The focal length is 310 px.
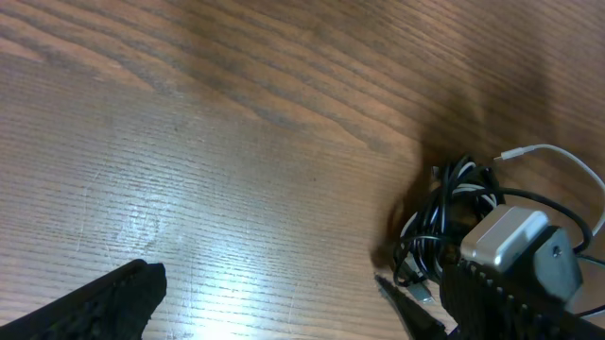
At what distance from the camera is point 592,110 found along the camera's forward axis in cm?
30.5

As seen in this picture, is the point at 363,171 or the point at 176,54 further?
the point at 363,171

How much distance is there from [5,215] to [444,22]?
0.34m

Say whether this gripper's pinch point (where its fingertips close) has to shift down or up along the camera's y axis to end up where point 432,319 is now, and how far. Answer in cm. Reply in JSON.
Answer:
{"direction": "down", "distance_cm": 6.4}

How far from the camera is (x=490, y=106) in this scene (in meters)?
0.27

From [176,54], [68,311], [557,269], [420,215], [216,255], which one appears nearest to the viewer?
[68,311]

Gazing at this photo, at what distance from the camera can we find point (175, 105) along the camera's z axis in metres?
0.20

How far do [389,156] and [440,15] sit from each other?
0.382ft

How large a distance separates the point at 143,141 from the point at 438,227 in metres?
0.23

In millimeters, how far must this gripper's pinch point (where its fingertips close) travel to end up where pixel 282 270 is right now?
169

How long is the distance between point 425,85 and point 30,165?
28.6 cm

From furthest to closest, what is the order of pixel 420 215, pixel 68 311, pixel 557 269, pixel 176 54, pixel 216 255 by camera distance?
pixel 420 215 > pixel 216 255 > pixel 176 54 > pixel 557 269 > pixel 68 311

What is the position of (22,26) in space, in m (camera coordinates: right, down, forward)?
(-0.161, -0.082, 0.174)

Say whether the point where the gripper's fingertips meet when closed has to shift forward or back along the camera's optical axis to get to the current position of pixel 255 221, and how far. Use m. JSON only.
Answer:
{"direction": "forward", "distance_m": 0.144}

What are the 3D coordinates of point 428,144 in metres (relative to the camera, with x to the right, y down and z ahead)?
(0.107, -0.022, 0.264)

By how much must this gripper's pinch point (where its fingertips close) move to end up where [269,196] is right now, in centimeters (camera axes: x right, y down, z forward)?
(-2.6, -1.3, 14.3)

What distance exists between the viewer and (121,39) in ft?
0.62

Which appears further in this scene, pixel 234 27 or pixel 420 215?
pixel 420 215

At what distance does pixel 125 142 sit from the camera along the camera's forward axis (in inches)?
7.96

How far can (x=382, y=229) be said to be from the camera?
0.894ft

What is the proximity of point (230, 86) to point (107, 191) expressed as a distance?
0.11 metres

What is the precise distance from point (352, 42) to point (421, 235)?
158 millimetres

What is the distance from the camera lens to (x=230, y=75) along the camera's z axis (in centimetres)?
20.9

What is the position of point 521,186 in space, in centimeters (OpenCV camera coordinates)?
(21.7, 1.6, 30.5)

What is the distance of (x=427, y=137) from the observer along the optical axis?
0.26 metres

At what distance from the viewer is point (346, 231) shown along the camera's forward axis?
263mm
